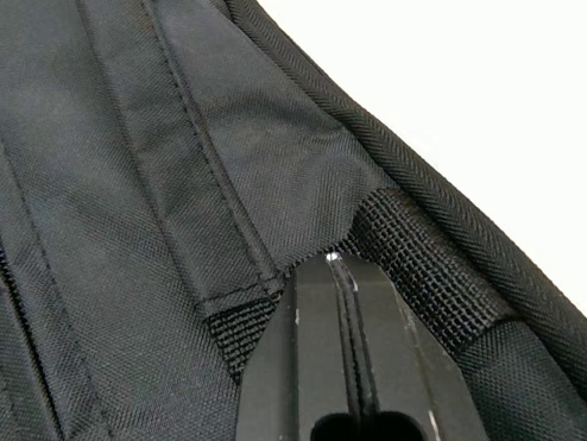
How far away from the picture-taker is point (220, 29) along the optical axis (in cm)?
13.0

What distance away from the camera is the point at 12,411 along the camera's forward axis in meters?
0.09

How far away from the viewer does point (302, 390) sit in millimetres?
60

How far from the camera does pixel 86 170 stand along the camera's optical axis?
4.25 inches

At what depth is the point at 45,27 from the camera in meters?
0.13

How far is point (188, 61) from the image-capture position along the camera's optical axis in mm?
122

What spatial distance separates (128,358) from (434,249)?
0.06m

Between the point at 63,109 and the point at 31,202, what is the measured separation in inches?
1.07

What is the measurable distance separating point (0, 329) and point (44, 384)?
16mm

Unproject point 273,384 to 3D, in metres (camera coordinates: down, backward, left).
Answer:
(0.022, -0.063, 0.003)

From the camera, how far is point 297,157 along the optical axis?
0.11 meters

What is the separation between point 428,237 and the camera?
0.10 m

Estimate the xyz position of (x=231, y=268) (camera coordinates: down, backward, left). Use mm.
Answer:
(10, -94, 13)

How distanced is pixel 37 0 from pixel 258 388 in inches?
5.33

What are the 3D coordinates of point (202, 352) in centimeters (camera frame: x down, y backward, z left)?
(2.5, -8.9, 1.7)

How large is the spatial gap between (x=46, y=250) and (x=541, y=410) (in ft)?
0.33

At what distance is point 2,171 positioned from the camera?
0.11 meters

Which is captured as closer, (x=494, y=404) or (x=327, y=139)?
(x=494, y=404)

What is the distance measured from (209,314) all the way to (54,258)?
0.120ft
